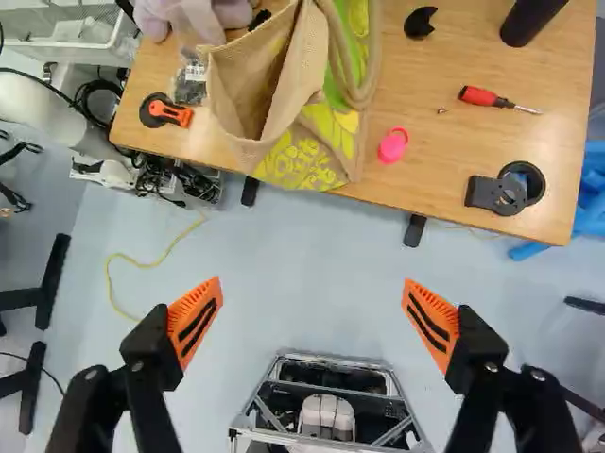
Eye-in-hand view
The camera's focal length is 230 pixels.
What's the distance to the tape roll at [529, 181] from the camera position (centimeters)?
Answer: 45.2
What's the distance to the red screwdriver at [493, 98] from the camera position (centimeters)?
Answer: 45.1
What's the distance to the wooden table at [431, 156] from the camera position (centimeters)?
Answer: 47.9
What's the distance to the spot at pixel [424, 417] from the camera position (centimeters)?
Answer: 100.7
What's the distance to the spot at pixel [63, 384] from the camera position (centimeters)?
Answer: 118.6
